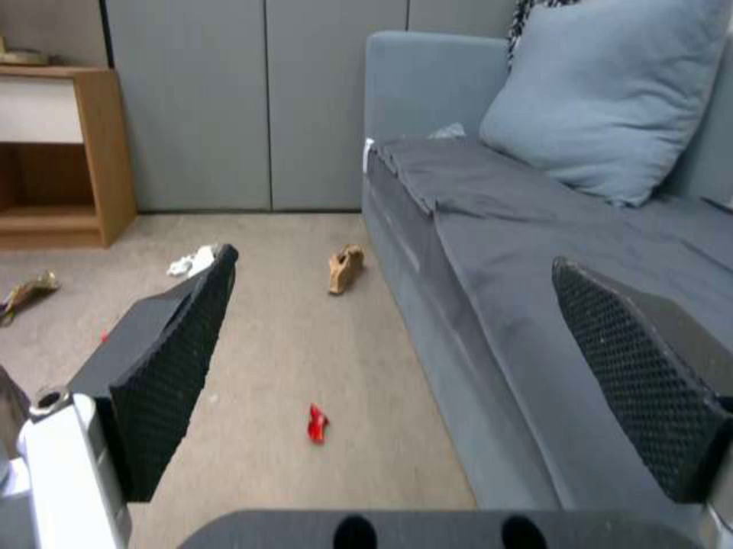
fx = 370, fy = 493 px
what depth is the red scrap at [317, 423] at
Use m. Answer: About 0.69 meters.
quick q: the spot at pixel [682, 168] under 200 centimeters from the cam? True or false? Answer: True.
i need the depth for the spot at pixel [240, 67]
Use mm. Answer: About 1429 millimeters.
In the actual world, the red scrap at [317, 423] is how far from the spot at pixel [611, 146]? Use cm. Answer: About 77 centimeters.
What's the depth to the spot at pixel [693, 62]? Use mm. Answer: About 752 millimeters.
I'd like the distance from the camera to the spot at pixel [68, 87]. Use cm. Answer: About 109 centimeters.
